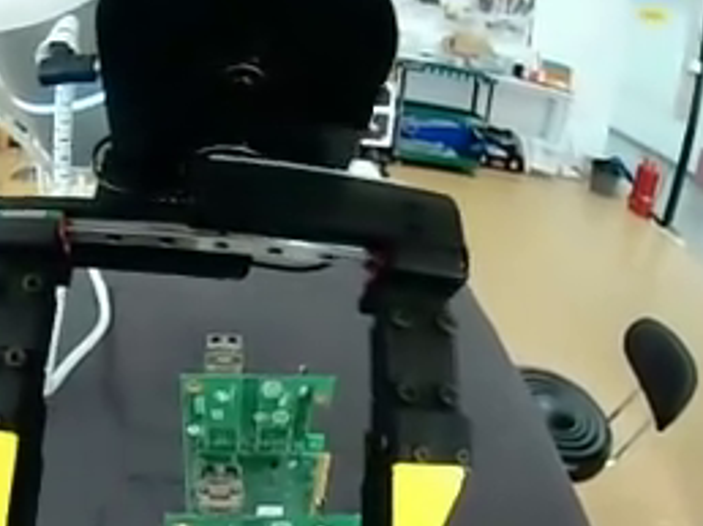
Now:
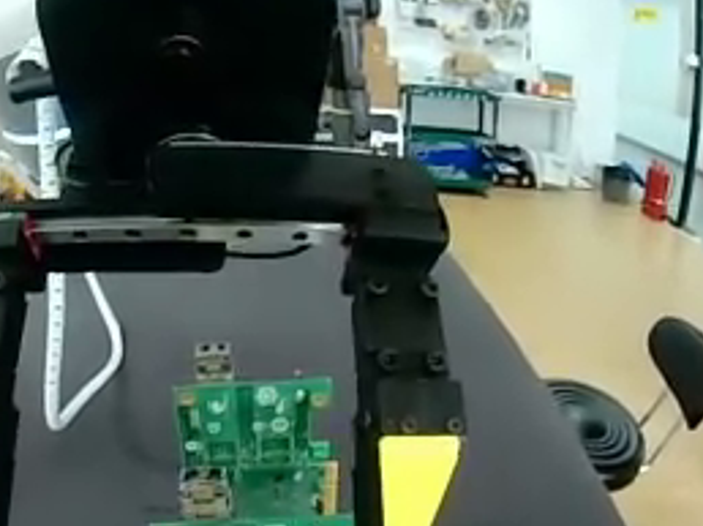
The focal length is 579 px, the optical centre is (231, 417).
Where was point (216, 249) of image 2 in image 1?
[244, 260]
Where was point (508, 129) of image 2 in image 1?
[501, 112]
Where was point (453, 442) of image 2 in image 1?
[459, 472]
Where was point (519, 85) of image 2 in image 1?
[516, 70]
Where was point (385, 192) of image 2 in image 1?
[417, 226]
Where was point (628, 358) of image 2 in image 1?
[601, 352]
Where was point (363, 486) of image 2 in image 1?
[373, 502]
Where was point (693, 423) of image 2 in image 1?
[662, 425]
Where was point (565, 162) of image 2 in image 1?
[555, 150]
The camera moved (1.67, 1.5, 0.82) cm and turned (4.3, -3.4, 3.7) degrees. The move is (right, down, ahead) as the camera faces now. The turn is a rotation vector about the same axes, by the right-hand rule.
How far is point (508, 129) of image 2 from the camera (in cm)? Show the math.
Match in image 1: (501, 112)
Lens distortion: too large to triangulate
Estimated depth ≈ 364.3 cm
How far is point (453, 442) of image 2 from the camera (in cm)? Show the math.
Match in image 1: (459, 472)
Lens distortion: too large to triangulate
Estimated depth ≈ 12.0 cm
